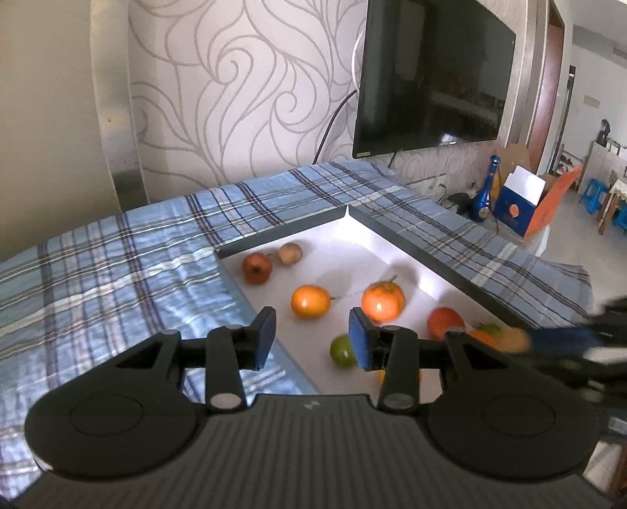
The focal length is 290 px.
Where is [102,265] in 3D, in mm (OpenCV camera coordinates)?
(-258, 24, 292)

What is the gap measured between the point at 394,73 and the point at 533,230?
110.6cm

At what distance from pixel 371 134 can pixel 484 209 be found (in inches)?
31.94

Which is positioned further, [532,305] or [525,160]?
[525,160]

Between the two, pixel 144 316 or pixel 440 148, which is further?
pixel 440 148

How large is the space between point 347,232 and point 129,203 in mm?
366

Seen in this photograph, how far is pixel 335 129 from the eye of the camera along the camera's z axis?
68.2 centimetres

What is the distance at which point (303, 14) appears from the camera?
1.530ft

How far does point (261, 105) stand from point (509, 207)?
1207 mm

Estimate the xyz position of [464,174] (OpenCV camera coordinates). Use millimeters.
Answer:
(728, -346, 1240)

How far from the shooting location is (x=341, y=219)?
0.360 meters

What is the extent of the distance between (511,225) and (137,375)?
148.8 cm

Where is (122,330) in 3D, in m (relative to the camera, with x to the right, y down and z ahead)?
(-0.184, 0.081, 0.232)

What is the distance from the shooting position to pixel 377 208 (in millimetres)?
442

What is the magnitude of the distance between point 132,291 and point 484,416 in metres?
0.324

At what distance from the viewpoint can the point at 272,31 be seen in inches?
18.07

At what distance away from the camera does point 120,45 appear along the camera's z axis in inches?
11.03

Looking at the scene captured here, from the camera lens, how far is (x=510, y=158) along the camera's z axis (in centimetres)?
120.5

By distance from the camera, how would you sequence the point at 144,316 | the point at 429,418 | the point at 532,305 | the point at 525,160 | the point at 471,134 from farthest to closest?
the point at 525,160 → the point at 471,134 → the point at 532,305 → the point at 144,316 → the point at 429,418

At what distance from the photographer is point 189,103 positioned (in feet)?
1.496

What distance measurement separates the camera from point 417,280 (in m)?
0.298

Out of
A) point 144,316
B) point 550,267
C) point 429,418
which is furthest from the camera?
point 550,267

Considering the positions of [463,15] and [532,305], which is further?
[463,15]
